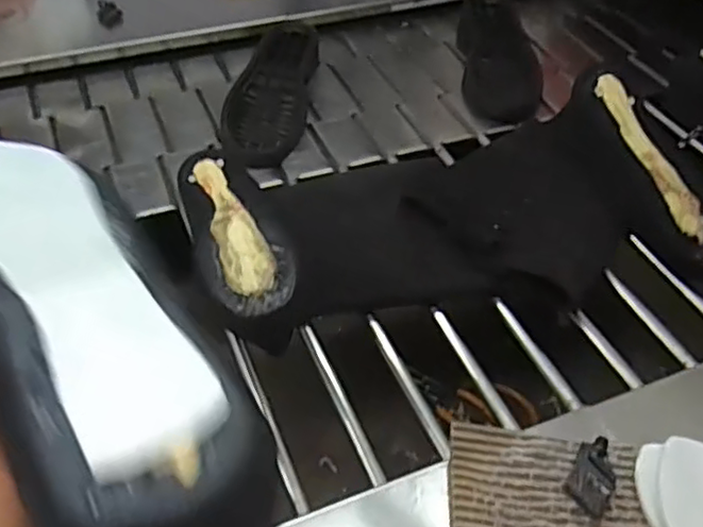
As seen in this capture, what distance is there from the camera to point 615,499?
50.5cm

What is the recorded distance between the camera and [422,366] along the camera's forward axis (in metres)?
0.832

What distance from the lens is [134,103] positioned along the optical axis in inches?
35.13

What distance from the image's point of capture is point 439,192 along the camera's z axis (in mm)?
763

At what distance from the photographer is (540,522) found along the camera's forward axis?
48.7cm

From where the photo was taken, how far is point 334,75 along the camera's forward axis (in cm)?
94.8

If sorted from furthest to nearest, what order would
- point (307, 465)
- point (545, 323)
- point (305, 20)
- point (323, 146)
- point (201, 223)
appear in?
point (305, 20) → point (323, 146) → point (307, 465) → point (545, 323) → point (201, 223)

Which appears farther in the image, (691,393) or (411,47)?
(411,47)

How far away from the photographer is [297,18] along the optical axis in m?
0.983

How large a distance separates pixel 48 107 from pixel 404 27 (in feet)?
1.767

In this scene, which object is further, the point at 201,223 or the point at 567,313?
the point at 567,313

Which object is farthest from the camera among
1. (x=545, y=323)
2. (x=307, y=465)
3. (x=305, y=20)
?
(x=305, y=20)

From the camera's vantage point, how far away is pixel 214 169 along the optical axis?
2.179 ft

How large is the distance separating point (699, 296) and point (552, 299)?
163mm

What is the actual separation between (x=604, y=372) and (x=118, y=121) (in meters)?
0.635

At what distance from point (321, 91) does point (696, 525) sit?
657mm

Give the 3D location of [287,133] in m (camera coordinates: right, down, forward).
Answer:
(-0.079, -0.161, 0.852)

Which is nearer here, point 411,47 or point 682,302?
point 682,302

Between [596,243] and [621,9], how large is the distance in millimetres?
573

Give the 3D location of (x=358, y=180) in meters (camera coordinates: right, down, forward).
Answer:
(0.008, -0.097, 0.807)

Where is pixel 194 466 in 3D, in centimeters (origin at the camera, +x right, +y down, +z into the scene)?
(-4.2, 5.3, 18.2)

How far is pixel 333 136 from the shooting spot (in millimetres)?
862

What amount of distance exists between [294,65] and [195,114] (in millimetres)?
153
